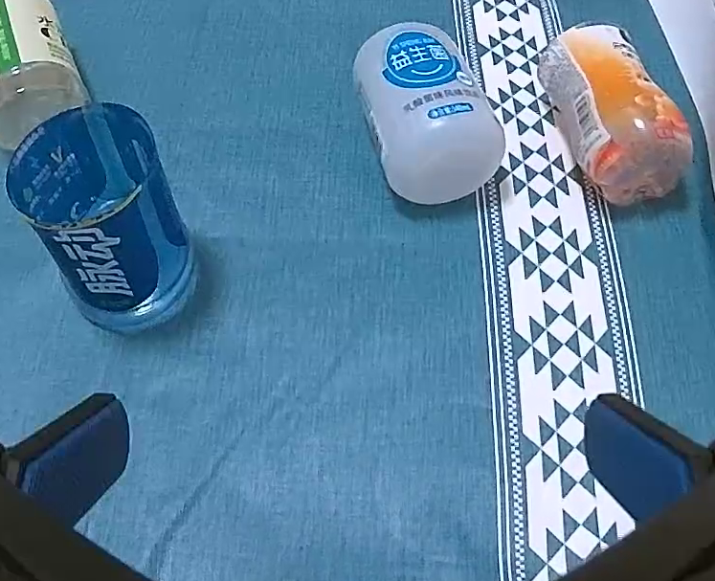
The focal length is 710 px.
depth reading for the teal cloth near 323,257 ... 34.2 centimetres
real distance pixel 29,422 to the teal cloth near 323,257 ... 16.0 centimetres
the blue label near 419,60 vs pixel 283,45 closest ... the blue label near 419,60
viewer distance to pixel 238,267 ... 34.0 centimetres
